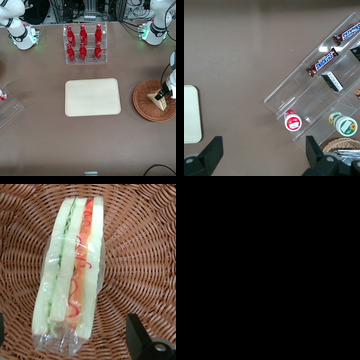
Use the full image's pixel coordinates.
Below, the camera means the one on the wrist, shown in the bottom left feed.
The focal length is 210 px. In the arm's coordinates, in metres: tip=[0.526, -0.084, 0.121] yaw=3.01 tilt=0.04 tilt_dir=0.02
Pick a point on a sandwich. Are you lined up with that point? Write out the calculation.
Sandwich: pixel (70, 279)
Where the gripper would land: (66, 316)
Error right in the image ≈ 0.003 m
Error up in the image ≈ 0.026 m
Image right, in the arm's axes = (cos(yaw), sin(yaw)) = (cos(3.01), sin(3.01)) = (-0.991, 0.131)
Image up, in the arm's axes = (-sin(yaw), cos(yaw)) = (-0.131, -0.991)
Move = error right · image right + error up · image up = 0.003 · (-0.991, 0.131) + 0.026 · (-0.131, -0.991) = (-0.006, -0.025) m
Goal = tip + move = (0.526, -0.084) + (-0.006, -0.025) = (0.520, -0.109) m
Distance to move = √((-0.006)² + (-0.025)²) = 0.026 m
Lined up (within 0.02 m)? 0.026 ≥ 0.02, so no
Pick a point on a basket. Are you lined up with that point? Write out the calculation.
Basket: pixel (166, 225)
Where the gripper would land: (66, 316)
Error right in the image ≈ 0.114 m
Error up in the image ≈ 0.064 m
Image right, in the arm's axes = (cos(yaw), sin(yaw)) = (cos(3.01), sin(3.01)) = (-0.991, 0.131)
Image up, in the arm's axes = (-sin(yaw), cos(yaw)) = (-0.131, -0.991)
Move = error right · image right + error up · image up = 0.114 · (-0.991, 0.131) + 0.064 · (-0.131, -0.991) = (-0.121, -0.048) m
Goal = tip + move = (0.526, -0.084) + (-0.121, -0.048) = (0.405, -0.132) m
Distance to move = √((-0.121)² + (-0.048)²) = 0.130 m
Lined up (within 0.02 m)? 0.130 ≥ 0.02, so no
